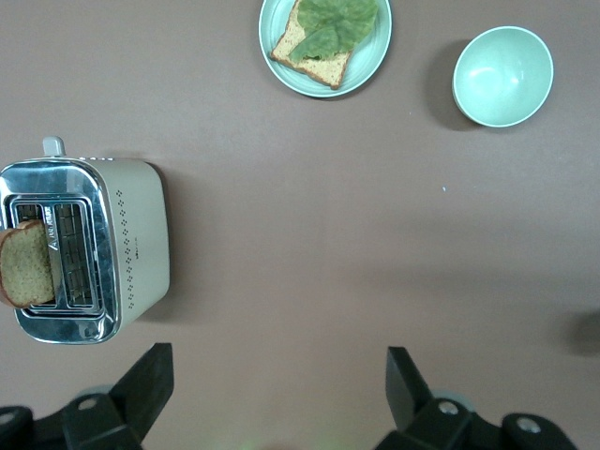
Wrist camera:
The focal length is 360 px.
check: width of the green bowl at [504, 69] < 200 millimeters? Yes.
